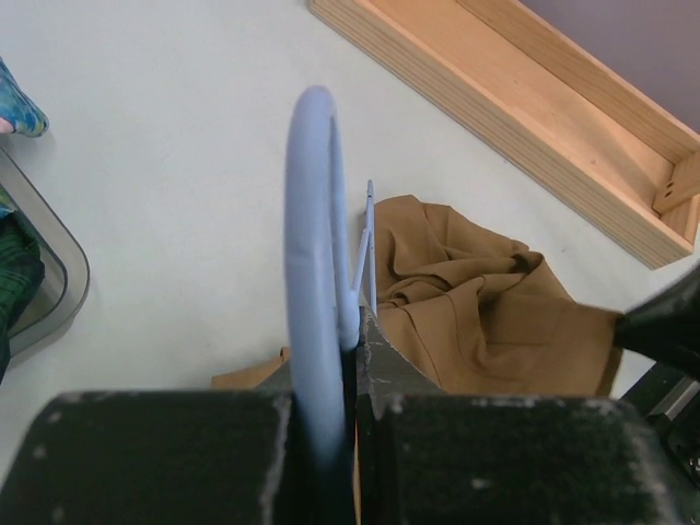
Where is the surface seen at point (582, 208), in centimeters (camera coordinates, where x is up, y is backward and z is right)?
(7.5, -55.4, 29.8)

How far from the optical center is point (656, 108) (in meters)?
0.63

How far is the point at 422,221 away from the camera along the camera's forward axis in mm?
439

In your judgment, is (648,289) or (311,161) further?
(648,289)

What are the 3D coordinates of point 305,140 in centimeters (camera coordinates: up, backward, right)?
(2.1, -7.0, -0.8)

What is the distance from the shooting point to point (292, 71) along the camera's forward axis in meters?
0.52

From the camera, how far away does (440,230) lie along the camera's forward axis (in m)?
0.46

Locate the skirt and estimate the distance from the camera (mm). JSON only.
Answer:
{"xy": [481, 317], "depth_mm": 372}

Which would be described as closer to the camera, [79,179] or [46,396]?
[46,396]

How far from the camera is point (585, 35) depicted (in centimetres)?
74.3

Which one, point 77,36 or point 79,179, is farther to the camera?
point 77,36

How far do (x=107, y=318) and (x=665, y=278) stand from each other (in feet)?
2.14

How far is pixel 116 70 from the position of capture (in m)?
0.44

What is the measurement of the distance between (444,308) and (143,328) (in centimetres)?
24.7

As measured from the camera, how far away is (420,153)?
523 mm

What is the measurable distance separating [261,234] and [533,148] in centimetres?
35.6

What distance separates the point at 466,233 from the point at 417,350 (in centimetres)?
19.0

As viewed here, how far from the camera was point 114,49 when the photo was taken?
452 millimetres
